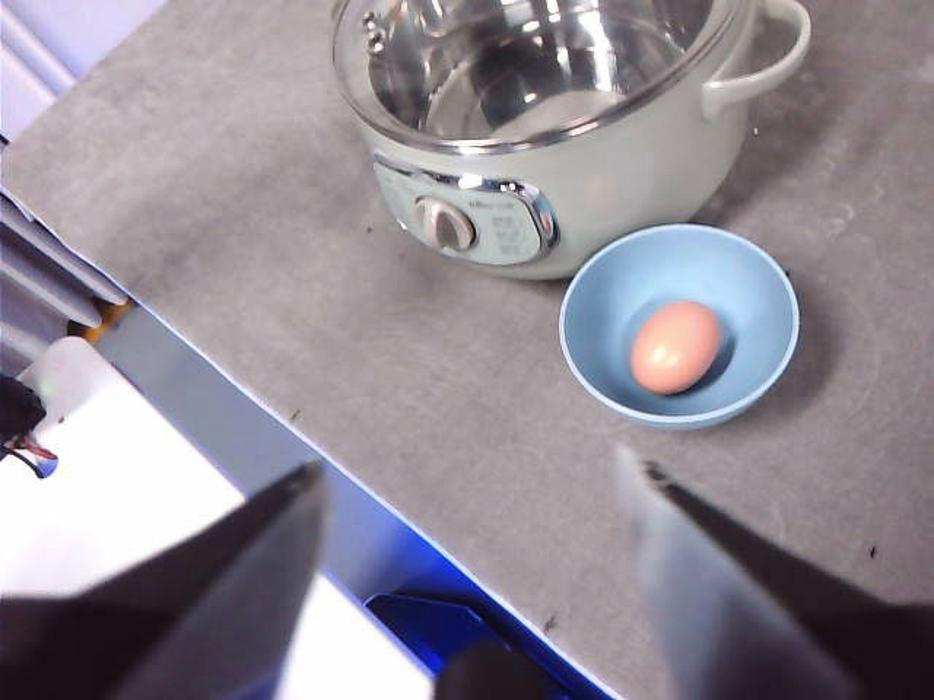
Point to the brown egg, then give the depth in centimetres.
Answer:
[674, 346], 36 cm
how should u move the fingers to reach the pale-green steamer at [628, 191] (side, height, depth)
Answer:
8 cm to the right, 2 cm up, 25 cm forward
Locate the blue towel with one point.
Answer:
I can't answer that: there isn't a blue towel in the photo.
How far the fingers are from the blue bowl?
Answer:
28 cm
